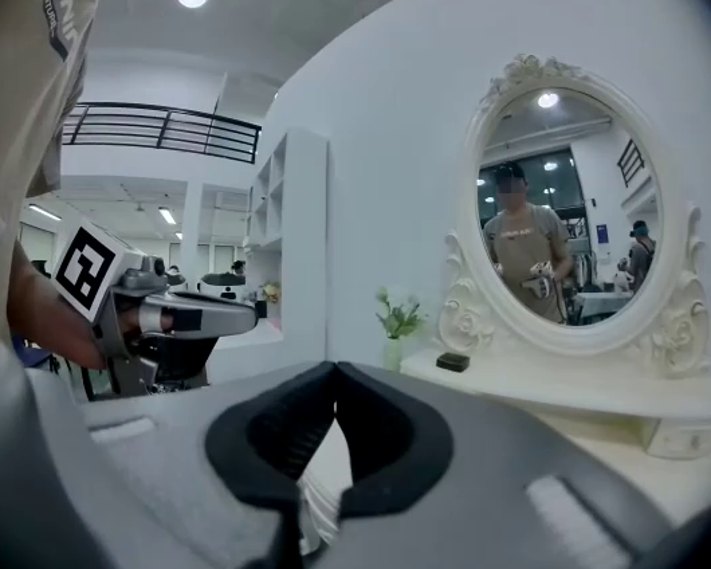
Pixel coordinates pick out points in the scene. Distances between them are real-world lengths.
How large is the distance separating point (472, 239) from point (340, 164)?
32.41 inches

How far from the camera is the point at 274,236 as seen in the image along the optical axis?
3.320 feet

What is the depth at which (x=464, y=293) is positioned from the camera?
50.4 centimetres

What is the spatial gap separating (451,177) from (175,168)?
11.153 feet

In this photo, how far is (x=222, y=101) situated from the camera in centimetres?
243.7

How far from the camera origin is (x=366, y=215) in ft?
2.75

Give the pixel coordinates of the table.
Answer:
[577, 389]

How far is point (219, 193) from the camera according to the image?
2.67 metres

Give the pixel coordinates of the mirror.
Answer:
[562, 230]

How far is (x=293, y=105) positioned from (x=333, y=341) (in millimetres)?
2225

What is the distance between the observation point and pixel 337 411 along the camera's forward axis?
10.5 centimetres

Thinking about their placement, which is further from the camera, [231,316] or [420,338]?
[420,338]

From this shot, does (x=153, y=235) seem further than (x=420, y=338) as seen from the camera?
Yes

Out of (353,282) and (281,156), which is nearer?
(353,282)

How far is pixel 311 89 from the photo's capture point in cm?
123.4

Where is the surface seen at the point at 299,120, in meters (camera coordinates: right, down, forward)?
(-0.464, -1.429, 1.393)

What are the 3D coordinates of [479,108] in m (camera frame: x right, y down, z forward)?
(0.353, -0.465, 0.391)

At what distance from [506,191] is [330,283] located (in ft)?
2.80

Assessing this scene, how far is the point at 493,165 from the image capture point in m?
0.45
